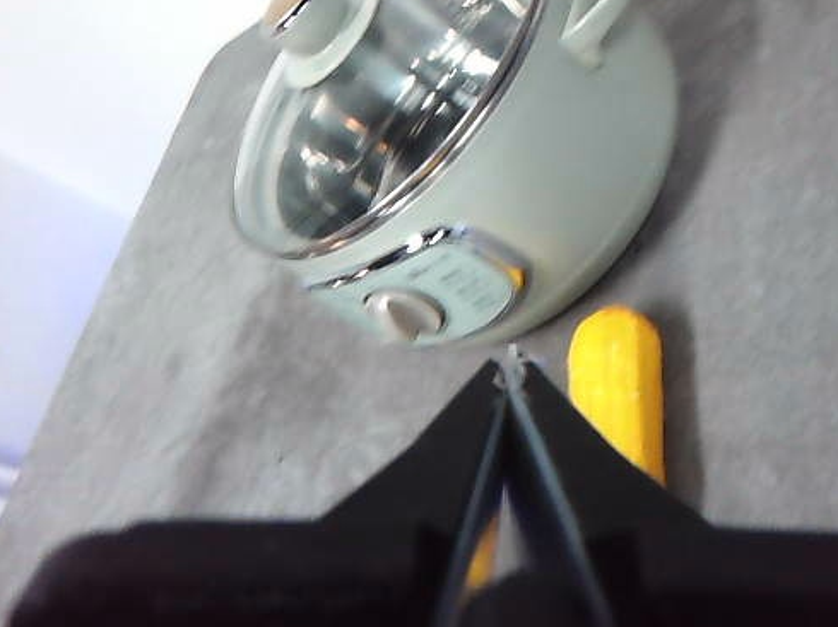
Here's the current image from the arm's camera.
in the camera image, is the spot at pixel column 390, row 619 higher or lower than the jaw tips lower
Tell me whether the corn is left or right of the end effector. right
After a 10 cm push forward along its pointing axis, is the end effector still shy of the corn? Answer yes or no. yes
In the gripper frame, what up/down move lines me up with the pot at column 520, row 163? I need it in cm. down by 2.6 cm
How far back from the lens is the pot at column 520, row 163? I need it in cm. 34.7 cm
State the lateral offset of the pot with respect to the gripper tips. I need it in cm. right by 0.3 cm
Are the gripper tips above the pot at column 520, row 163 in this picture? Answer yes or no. no
